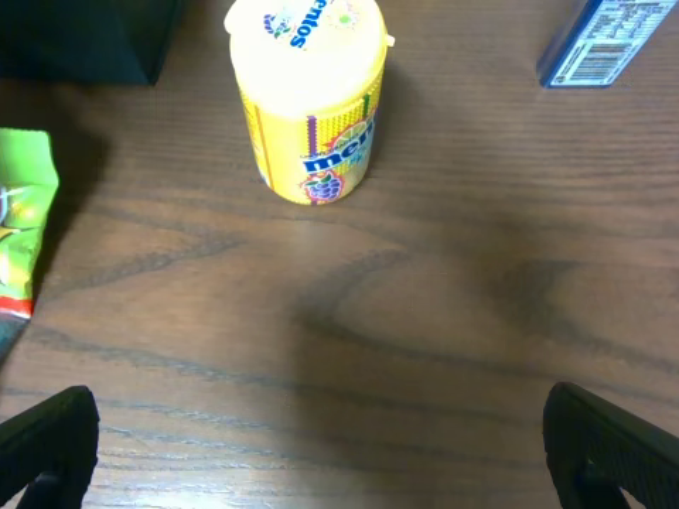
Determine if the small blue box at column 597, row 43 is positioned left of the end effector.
No.
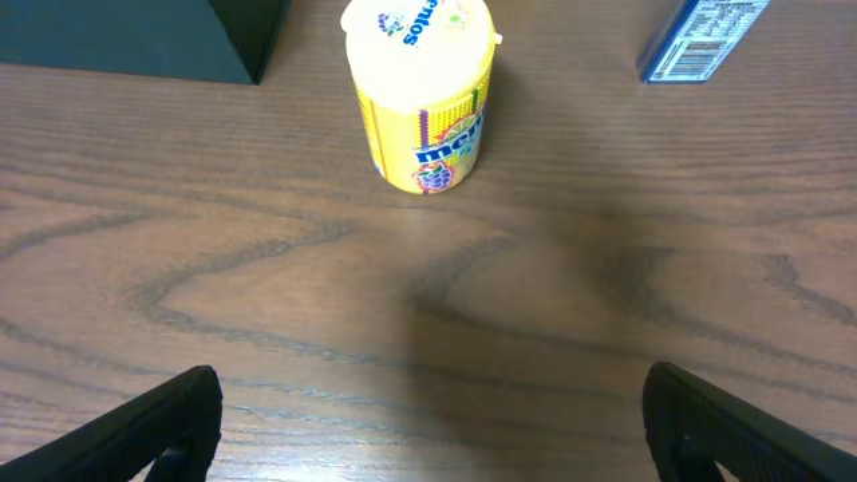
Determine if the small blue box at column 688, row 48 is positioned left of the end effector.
No.
